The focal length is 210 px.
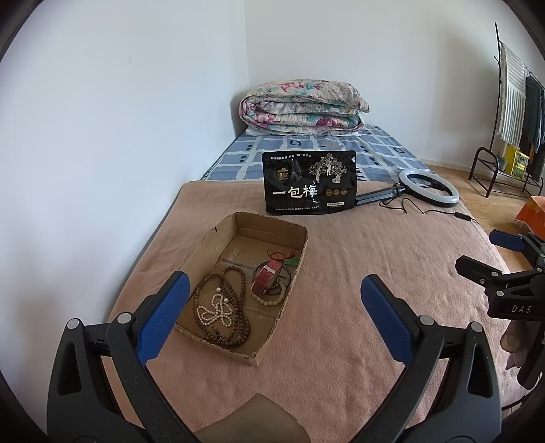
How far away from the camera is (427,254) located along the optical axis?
1.247ft

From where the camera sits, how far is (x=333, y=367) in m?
0.23

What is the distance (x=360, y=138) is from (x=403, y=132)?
751 millimetres

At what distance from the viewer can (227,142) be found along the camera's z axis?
1.06 meters

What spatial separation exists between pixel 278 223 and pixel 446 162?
2.13 meters

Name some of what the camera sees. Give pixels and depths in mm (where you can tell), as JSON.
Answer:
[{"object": "black snack bag", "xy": [310, 182], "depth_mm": 508}, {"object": "open cardboard box", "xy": [293, 272]}, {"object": "ring light", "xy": [429, 187]}, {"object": "clothes rack", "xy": [497, 102]}, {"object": "pale bead bracelet", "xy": [271, 301]}, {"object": "white pearl string", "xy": [216, 311]}]

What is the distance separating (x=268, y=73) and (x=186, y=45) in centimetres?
98.3

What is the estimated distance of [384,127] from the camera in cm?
149.0

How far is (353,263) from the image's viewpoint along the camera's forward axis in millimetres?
389

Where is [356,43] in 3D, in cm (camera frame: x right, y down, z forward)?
(63.3, -131.0, 110.8)

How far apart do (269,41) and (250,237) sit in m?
1.53

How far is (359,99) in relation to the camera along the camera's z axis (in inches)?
38.33

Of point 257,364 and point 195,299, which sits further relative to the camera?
point 195,299

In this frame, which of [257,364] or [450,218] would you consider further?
[450,218]

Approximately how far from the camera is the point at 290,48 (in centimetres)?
121.1

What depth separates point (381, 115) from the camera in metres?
1.43

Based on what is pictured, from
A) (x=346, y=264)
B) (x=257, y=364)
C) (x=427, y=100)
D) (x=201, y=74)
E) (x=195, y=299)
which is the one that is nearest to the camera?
(x=257, y=364)

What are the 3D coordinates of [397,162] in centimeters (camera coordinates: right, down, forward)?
(58.1, -24.7, 84.0)
